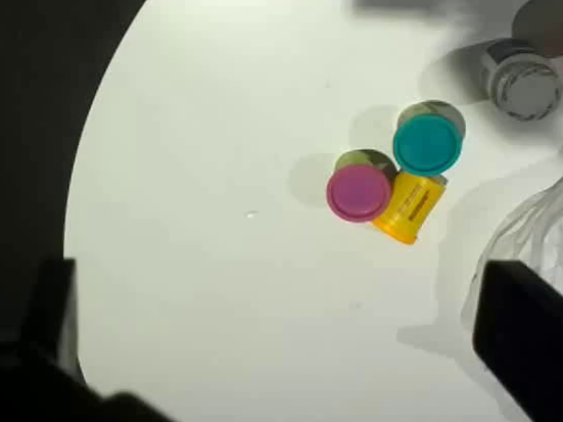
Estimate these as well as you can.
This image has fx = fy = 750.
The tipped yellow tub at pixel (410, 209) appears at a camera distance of 653mm.
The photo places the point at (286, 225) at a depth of 717mm.
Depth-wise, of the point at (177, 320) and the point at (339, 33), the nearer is the point at (339, 33).
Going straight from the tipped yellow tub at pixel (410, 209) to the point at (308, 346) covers 199mm.
